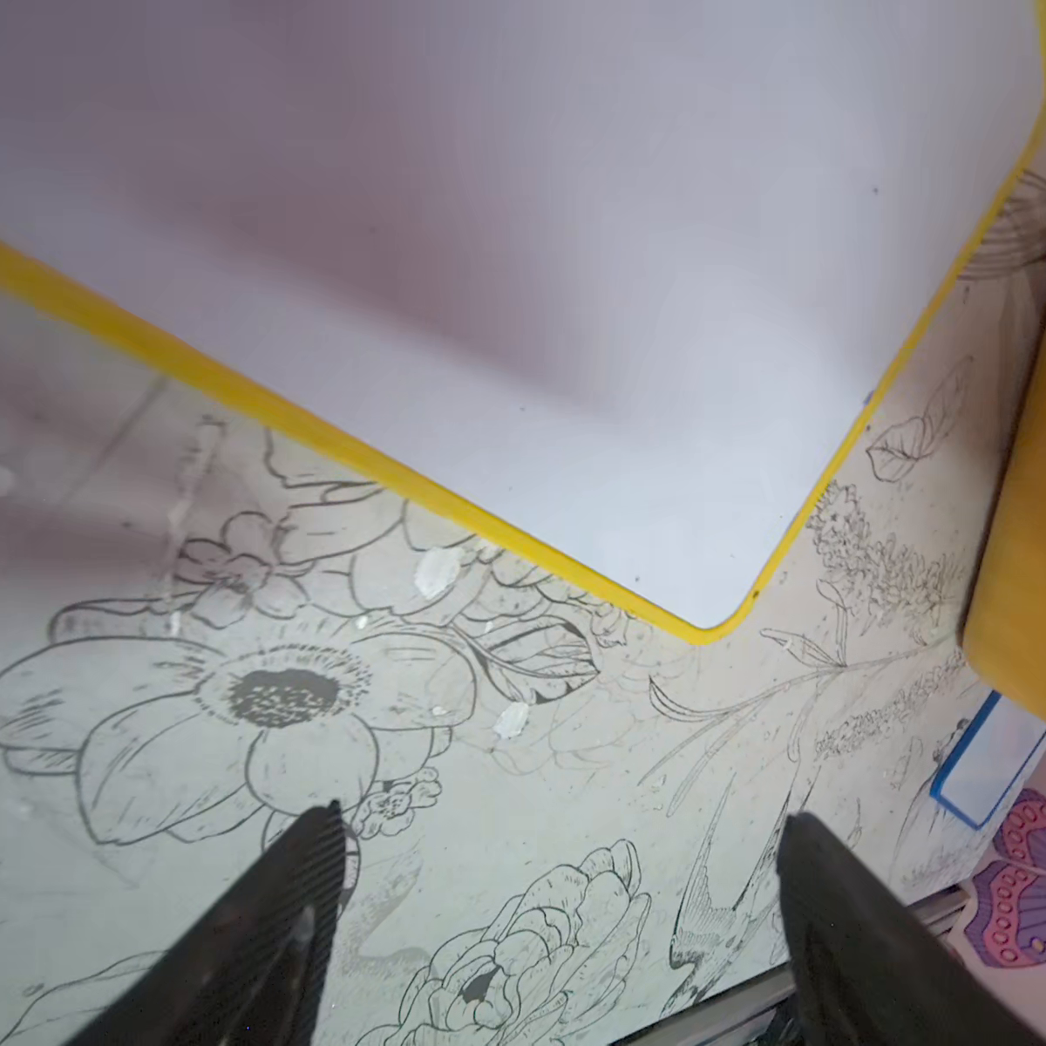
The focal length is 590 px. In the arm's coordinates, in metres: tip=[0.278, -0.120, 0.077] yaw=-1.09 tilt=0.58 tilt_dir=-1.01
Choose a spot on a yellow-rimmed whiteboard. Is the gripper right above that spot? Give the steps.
Yellow-rimmed whiteboard: pixel (554, 252)
Spot straight below the gripper: (422, 633)
Error right in the image ≈ 0.038 m
Error up in the image ≈ 0.081 m
Image right, in the arm's axes = (cos(yaw), sin(yaw)) = (cos(-1.09), sin(-1.09)) = (0.462, -0.887)
Image up, in the arm's axes = (-sin(yaw), cos(yaw)) = (0.887, 0.462)
Move = error right × image right + error up × image up = 0.038 × (0.462, -0.887) + 0.081 × (0.887, 0.462) = (0.089, 0.004) m
Target = tip + move = (0.278, -0.120) + (0.089, 0.004) = (0.367, -0.116) m
Distance to move = √(0.089² + 0.004²) = 0.089 m
Lined up (within 0.02 m)? 0.089 ≥ 0.02, so no
